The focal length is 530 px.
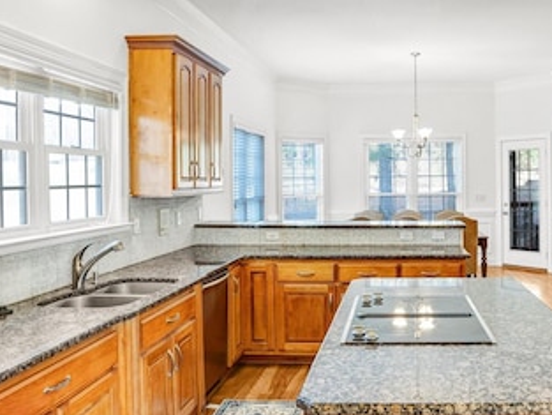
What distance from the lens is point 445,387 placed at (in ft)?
4.51

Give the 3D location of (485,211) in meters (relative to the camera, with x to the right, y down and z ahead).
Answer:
(3.23, 0.06, 7.76)

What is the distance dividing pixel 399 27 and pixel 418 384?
4.29 metres

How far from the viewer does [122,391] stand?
8.24ft

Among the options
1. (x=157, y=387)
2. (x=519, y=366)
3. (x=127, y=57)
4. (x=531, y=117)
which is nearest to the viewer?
(x=519, y=366)

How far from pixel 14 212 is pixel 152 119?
1082 millimetres

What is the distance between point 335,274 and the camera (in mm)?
4013

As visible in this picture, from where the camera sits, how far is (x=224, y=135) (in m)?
5.71

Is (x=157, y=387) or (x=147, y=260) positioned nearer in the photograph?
(x=157, y=387)

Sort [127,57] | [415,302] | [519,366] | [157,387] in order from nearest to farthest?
1. [519,366]
2. [415,302]
3. [157,387]
4. [127,57]

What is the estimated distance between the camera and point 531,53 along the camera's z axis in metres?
5.82

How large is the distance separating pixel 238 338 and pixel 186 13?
8.79ft

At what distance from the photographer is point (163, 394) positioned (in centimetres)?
287

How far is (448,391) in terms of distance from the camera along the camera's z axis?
135cm

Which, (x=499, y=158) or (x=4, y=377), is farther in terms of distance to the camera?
(x=499, y=158)

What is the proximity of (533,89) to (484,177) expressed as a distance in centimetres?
151

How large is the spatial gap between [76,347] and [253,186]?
4.77 meters

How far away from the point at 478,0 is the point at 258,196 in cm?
379

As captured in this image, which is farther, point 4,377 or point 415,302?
point 415,302

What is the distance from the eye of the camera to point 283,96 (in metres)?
7.71

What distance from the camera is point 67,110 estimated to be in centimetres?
330

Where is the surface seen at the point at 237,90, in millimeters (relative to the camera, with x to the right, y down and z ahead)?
(-391, -1292, 5992)

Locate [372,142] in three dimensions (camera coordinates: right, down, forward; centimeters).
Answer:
(151, -101, 804)
